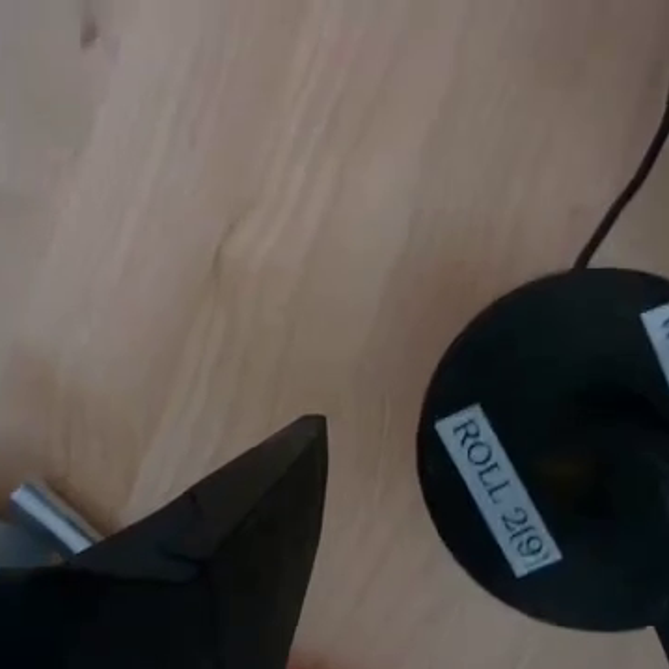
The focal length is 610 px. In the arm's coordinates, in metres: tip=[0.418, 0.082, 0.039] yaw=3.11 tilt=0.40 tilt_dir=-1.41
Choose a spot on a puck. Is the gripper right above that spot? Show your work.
Puck: pixel (604, 448)
Going straight down, the gripper lands at: (468, 440)
Error right in the image ≈ 0.024 m
Error up in the image ≈ 0.000 m
Image right, in the arm's axes = (cos(yaw), sin(yaw)) = (cos(3.11), sin(3.11)) = (-1.000, 0.032)
Image up, in the arm's axes = (-sin(yaw), cos(yaw)) = (-0.032, -1.000)
Move = error right × image right + error up × image up = 0.024 × (-1.000, 0.032) + 0.000 × (-0.032, -1.000) = (-0.024, 0.001) m
Target = tip + move = (0.418, 0.082) + (-0.024, 0.001) = (0.394, 0.083) m
Length of the move = √((-0.024)² + 0.001²) = 0.024 m
Lined up (within 0.02 m)? 0.024 ≥ 0.02, so no
